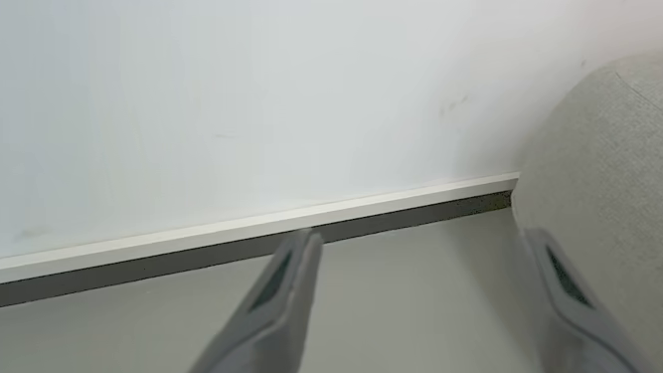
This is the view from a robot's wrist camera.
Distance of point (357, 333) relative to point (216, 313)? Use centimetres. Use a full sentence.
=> The Euclidean distance from point (216, 313) to point (357, 333) measures 17.2 centimetres.
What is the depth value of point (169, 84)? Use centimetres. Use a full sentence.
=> Relative to the camera, point (169, 84) sits at a depth of 50.1 centimetres.
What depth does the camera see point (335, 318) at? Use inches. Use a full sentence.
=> Point (335, 318) sits 23.8 inches from the camera.
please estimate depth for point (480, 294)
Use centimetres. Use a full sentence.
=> From the lens, point (480, 294) is about 64.2 centimetres away.
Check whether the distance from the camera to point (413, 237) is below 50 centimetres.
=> nope
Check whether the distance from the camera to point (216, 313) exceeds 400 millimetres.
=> yep
